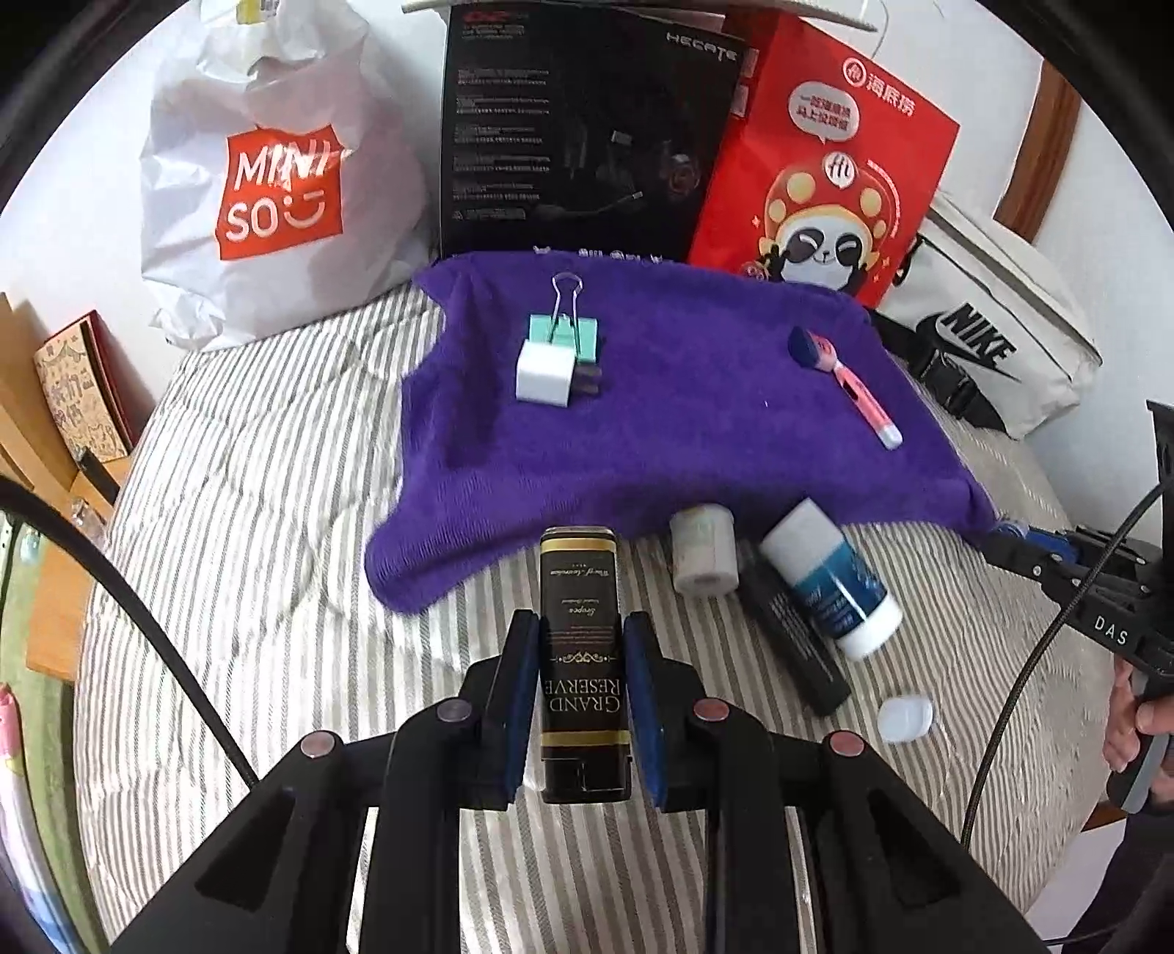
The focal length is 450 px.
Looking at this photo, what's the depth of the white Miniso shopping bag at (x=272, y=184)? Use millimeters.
160 millimeters
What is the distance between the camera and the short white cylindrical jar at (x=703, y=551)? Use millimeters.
180 millimeters
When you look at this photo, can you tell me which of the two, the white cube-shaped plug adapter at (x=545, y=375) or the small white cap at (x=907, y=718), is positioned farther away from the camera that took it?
the white cube-shaped plug adapter
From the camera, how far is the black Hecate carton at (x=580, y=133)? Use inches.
9.4 inches
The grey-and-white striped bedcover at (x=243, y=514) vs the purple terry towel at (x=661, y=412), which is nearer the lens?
the grey-and-white striped bedcover
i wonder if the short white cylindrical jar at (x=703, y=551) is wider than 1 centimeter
yes
